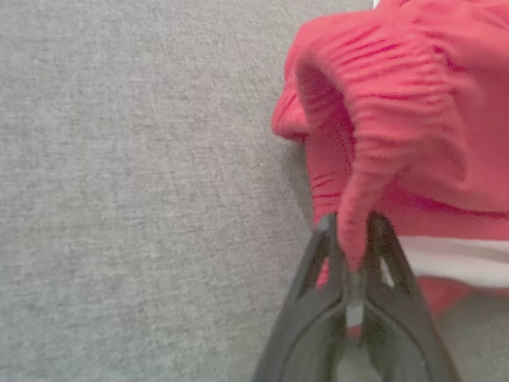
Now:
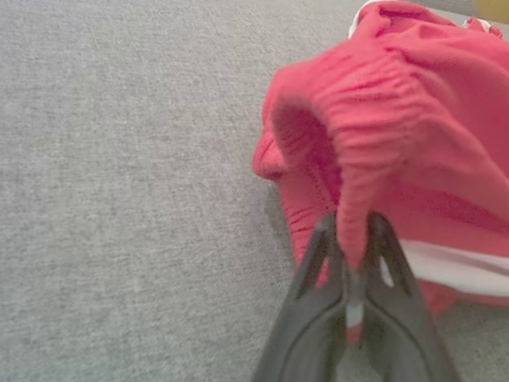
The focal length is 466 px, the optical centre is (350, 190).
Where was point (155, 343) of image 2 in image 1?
[173, 314]
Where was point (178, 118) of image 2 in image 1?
[196, 78]
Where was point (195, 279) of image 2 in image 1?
[216, 247]
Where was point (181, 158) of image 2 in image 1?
[200, 119]
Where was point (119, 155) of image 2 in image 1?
[134, 113]
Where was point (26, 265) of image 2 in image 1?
[32, 225]
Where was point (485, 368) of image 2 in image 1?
out of view
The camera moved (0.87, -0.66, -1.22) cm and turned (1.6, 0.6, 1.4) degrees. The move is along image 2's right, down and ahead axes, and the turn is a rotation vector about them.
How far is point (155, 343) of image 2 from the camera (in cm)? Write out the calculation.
In image 1: (173, 314)
Lens distortion: small
With the camera's turn undone = (173, 314) rotated by (-1.6, -0.6, -1.4) degrees = (169, 333)
Disparity in x = 169 - 155 = 14 px
Pixels from centre = 169 - 350 = -181 px
Depth = (focal length * move right - pixels from centre * move ahead) / disparity = (466 * 0.87 - (-181) * (-1.22)) / 14 = (405.42 - 220.82) / 14 = 184.6 / 14 = 13.2 cm
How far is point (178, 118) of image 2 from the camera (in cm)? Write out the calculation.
In image 1: (196, 78)
Lens distortion: small
With the camera's turn undone = (196, 78) rotated by (-1.6, -0.6, -1.4) degrees = (189, 95)
Disparity in y = 95 - 118 = -23 px
Pixels from centre = 95 - 190 = -95 px
Depth = (focal length * move down - pixels from centre * move ahead) / disparity = (466 * (-0.66) - (-95) * (-1.22)) / (-23) = (-307.56 - 115.9) / (-23) = -423.46 / (-23) = 18.4 cm
